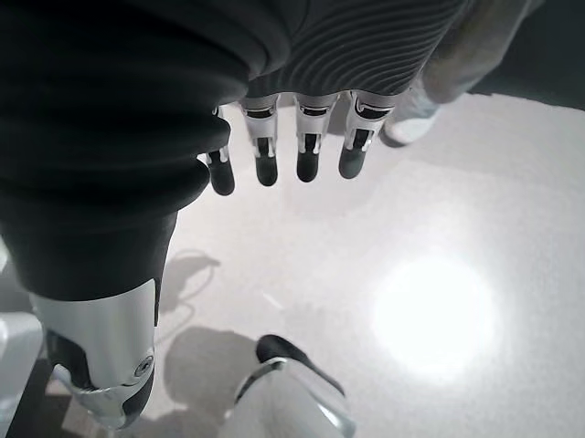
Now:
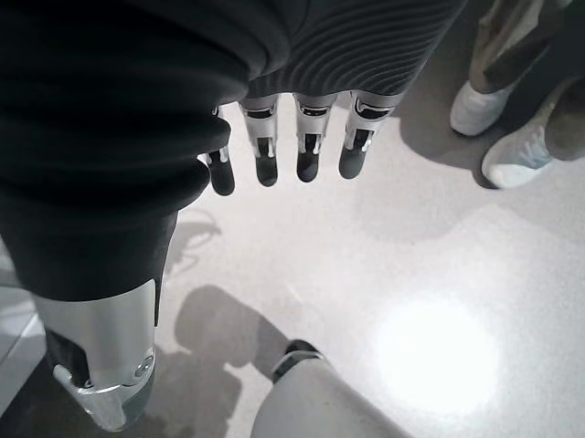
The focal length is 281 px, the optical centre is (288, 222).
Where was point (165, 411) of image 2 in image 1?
out of view
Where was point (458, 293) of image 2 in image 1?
[400, 242]
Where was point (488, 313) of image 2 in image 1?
[431, 252]
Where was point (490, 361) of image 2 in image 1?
[445, 295]
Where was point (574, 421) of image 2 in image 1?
[536, 325]
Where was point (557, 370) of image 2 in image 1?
[505, 283]
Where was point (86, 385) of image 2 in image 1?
on the gripper
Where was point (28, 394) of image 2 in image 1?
out of view
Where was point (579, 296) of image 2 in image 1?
[505, 211]
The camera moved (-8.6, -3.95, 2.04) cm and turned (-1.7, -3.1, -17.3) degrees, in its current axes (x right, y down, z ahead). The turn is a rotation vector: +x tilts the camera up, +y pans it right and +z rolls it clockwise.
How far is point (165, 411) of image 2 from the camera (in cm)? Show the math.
Same point in image 1: out of view, so can't triangulate
Depth by eye: about 55.5 cm
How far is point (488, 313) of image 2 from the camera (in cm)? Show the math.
Same point in image 1: (431, 252)
Lens distortion: small
With the camera's turn undone = (431, 252) rotated by (1.7, 3.1, 17.3) degrees = (435, 289)
Disparity in x = 435 - 488 = -53 px
Pixels from centre = 435 - 288 = 147 px
Depth = (focal length * move right - pixels from centre * move ahead) / disparity = (281 * (-8.6) - 147 * 2.04) / (-53) = (-2416.6 - 299.88) / (-53) = -2716.48 / (-53) = 51.3 cm
